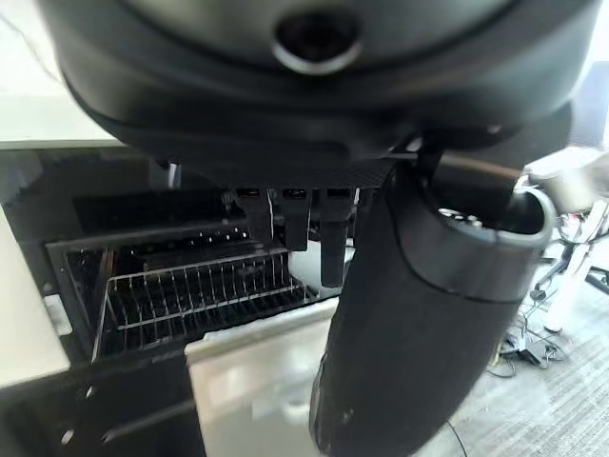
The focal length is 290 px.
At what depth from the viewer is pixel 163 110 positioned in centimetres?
5.0

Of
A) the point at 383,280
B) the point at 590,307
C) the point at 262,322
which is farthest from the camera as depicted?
the point at 590,307

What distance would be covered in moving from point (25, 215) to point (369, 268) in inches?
16.36

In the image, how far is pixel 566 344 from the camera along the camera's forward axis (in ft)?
3.595

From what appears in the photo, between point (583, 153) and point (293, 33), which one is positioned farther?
point (583, 153)

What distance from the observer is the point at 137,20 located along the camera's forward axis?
0.039 meters

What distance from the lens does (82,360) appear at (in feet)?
1.392

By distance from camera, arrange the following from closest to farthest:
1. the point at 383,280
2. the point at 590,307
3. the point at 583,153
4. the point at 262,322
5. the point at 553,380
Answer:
the point at 383,280, the point at 262,322, the point at 583,153, the point at 553,380, the point at 590,307

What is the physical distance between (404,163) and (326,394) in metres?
0.069

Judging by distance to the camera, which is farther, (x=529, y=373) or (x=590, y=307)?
(x=590, y=307)

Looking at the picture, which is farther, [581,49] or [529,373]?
[529,373]

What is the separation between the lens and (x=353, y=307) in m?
0.072

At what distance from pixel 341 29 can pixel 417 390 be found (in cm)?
7.5

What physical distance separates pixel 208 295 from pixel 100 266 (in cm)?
17.9

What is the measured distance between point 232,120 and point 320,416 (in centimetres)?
8.9

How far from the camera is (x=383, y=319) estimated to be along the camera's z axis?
0.065 m

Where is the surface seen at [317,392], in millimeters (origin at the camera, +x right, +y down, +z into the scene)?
(0, 49, 94)

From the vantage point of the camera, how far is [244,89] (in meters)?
0.046

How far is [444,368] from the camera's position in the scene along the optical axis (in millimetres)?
65

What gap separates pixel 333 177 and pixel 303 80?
0.114 ft

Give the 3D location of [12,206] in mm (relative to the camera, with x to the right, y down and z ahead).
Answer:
(-327, -37, 303)

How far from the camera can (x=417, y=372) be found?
0.220ft

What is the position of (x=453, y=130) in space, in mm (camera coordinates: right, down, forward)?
(24, -20, 52)
